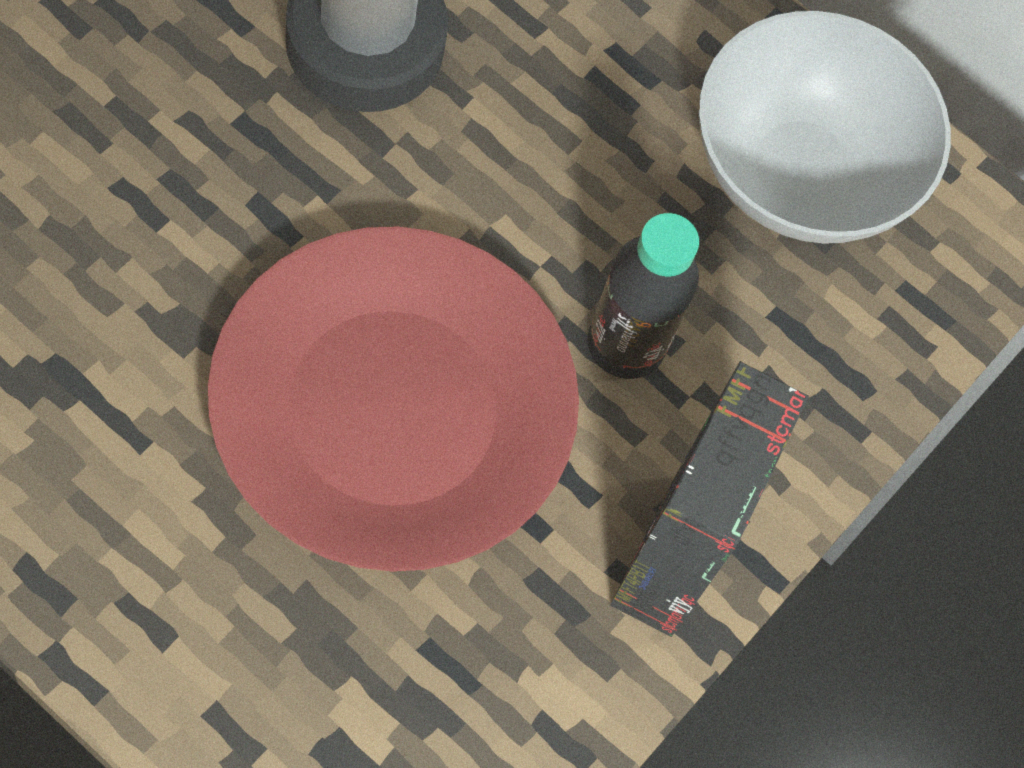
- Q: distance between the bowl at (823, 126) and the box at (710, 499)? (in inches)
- 14.2 inches
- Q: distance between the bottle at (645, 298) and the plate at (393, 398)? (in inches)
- 6.3 inches
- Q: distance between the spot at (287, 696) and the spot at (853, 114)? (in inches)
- 19.3 inches
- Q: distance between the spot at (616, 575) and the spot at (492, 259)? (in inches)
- 7.6 inches
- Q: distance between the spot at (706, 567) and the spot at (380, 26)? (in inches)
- 14.8 inches
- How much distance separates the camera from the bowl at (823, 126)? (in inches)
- 48.7 inches
